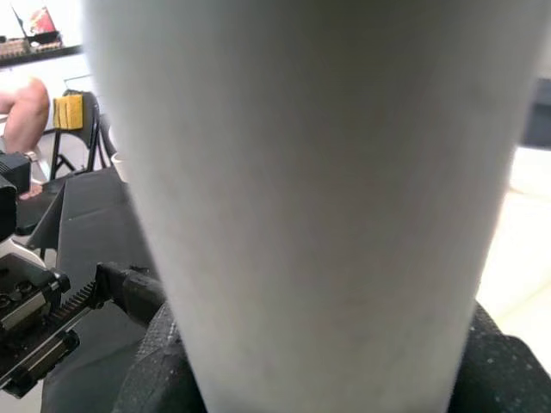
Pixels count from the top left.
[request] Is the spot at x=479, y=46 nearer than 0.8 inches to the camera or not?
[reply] No.
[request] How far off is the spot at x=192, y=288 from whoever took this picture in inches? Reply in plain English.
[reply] The camera is separated from the spot at x=192, y=288 by 2.2 inches.
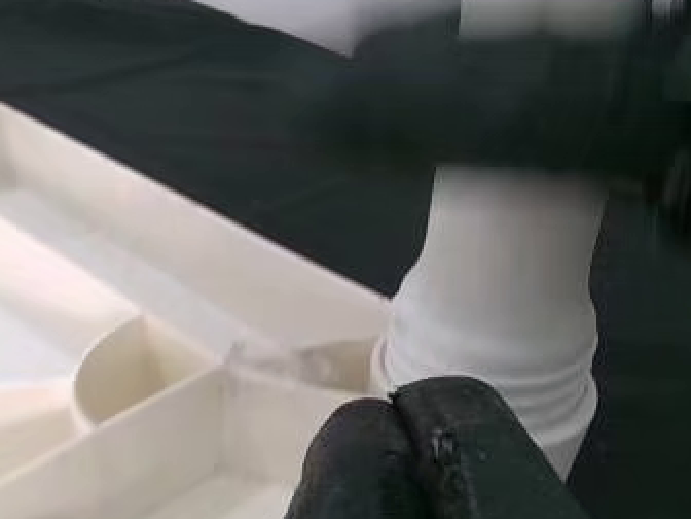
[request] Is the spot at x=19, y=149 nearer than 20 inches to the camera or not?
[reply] Yes.
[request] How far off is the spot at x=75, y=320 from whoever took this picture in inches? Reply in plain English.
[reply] The camera is separated from the spot at x=75, y=320 by 9.5 inches.
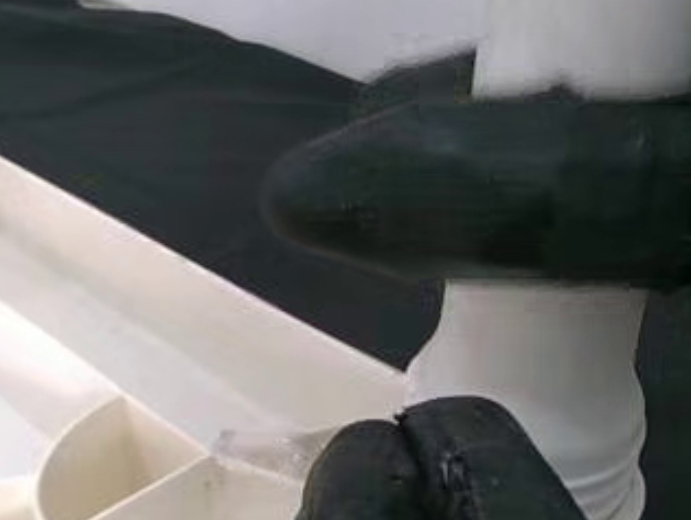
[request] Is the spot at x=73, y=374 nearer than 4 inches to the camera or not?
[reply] No.
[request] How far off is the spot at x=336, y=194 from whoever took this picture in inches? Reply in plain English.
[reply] The camera is separated from the spot at x=336, y=194 by 4.8 inches.
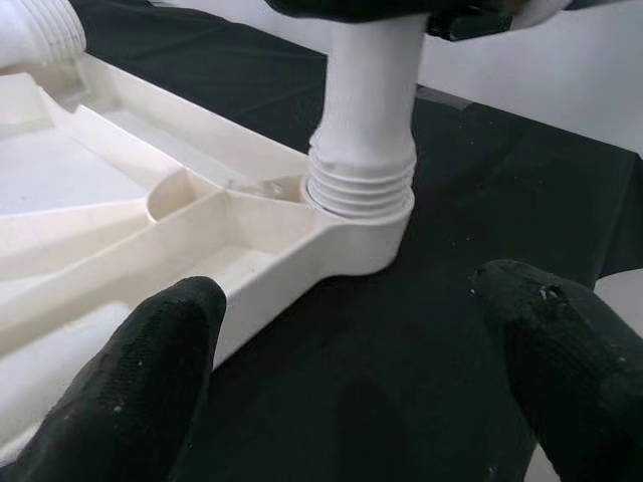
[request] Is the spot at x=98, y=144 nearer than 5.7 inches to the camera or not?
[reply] No.
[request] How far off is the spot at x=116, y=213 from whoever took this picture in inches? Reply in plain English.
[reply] The camera is separated from the spot at x=116, y=213 by 7.5 inches.
